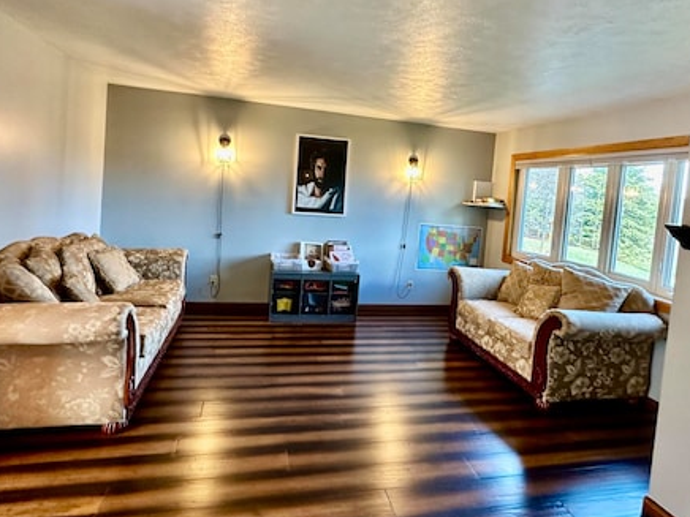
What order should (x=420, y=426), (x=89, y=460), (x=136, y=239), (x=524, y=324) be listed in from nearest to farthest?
1. (x=89, y=460)
2. (x=420, y=426)
3. (x=524, y=324)
4. (x=136, y=239)

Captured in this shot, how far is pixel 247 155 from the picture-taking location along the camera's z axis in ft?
15.2

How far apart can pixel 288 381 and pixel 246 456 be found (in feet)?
3.01

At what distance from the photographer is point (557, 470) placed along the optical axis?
2.45 meters

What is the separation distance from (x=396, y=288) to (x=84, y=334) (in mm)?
3675

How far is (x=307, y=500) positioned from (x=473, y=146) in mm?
4477

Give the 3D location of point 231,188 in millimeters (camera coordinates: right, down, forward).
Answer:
(-1264, -807, 4692)

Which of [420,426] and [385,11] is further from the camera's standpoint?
[420,426]

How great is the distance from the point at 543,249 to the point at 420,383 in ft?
7.48

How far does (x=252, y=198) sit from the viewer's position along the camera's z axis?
15.6ft

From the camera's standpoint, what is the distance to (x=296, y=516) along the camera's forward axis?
2.02 m

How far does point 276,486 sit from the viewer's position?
7.21ft

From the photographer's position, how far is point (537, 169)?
4736mm

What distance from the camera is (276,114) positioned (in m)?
4.62

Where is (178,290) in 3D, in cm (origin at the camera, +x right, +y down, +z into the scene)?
(-152, 26, 395)

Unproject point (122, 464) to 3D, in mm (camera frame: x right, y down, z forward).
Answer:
(-1126, 1025, 2311)

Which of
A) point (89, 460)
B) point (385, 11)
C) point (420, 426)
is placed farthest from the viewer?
point (420, 426)

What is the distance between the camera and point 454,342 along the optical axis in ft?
14.5

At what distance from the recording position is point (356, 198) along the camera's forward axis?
16.5 ft

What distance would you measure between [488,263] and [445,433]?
10.5ft

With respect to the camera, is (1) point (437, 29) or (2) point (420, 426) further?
(2) point (420, 426)

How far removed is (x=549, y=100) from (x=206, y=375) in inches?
140

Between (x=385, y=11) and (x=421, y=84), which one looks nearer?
(x=385, y=11)
